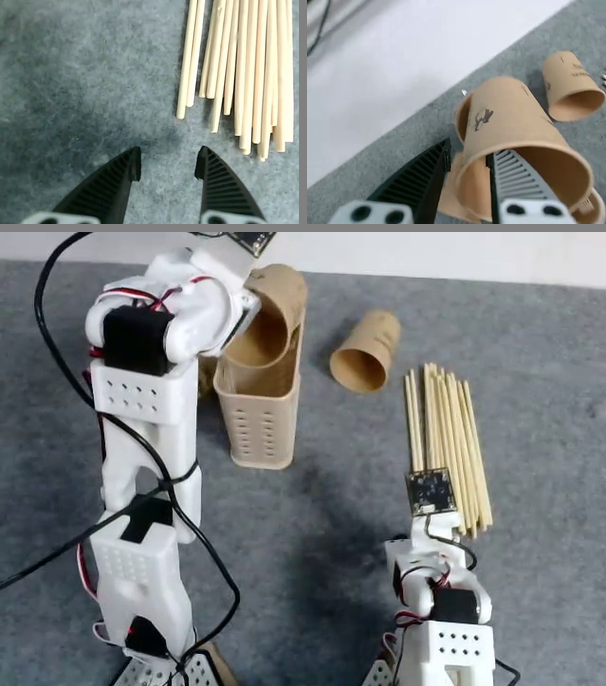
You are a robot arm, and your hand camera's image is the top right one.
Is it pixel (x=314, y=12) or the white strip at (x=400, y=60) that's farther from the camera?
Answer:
white strip at (x=400, y=60)
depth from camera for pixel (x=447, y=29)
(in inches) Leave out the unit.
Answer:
13.8
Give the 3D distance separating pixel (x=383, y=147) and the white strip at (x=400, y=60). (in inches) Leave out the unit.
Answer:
8.1
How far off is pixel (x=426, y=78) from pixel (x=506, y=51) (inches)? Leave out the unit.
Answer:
6.7
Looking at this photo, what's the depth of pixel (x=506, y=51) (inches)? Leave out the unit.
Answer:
17.0
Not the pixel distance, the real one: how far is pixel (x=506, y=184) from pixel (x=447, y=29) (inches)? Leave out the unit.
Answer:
12.4
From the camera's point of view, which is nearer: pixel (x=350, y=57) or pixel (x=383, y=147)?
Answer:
pixel (x=350, y=57)
